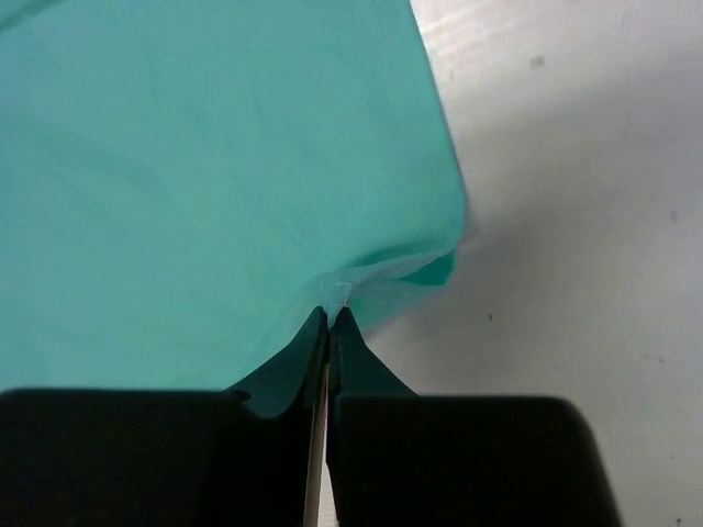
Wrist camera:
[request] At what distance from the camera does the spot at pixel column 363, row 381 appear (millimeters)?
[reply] I'd estimate 83 millimeters.
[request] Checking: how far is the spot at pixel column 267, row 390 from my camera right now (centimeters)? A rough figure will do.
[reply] Estimated at 8 centimeters.
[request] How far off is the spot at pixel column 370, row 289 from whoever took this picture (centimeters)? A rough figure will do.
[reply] Roughly 19 centimeters from the viewpoint.
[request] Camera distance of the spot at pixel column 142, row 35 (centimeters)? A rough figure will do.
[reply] Somewhere near 17 centimeters.
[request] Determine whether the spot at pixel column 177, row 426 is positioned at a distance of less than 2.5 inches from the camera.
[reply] Yes
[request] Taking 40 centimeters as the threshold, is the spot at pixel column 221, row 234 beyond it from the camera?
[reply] No
